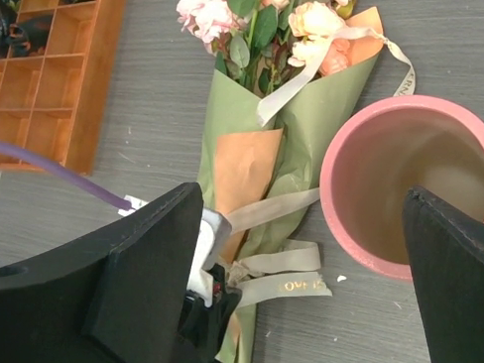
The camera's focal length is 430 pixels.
A crop window starts centred on the image; to bring it closer to the salmon-pink vase at pixel (416, 141), should it slide left or right? Right.
Which word wrongly describes where the cream ribbon at pixel (273, 102) is relative to the salmon-pink vase at pixel (416, 141), left or right? Right.
If the cream ribbon at pixel (273, 102) and the salmon-pink vase at pixel (416, 141) swapped places, would the cream ribbon at pixel (273, 102) look bigger to the camera afterward? Yes.
